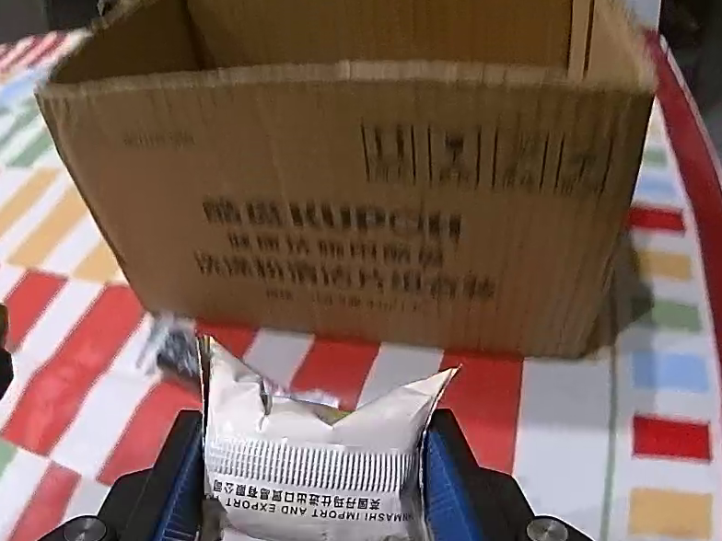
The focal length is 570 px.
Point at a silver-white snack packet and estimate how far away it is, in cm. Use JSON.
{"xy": [293, 470], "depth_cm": 10.0}
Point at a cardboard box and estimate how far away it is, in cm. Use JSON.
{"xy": [395, 142], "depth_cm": 17.8}
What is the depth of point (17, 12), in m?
0.81
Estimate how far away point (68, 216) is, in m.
0.40
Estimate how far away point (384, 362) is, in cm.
26.7
